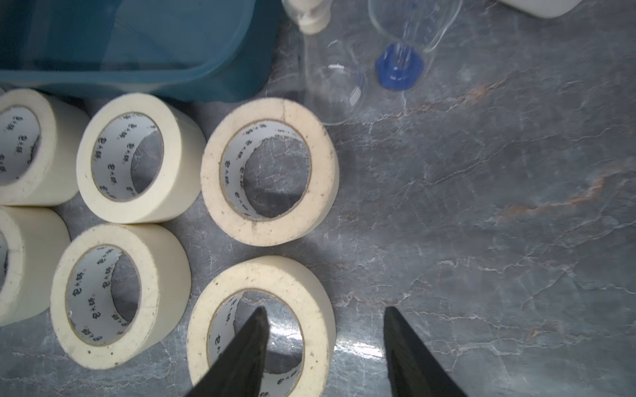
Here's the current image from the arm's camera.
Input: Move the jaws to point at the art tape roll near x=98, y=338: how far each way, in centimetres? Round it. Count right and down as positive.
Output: [-21, 11]
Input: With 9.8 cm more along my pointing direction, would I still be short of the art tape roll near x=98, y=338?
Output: nope
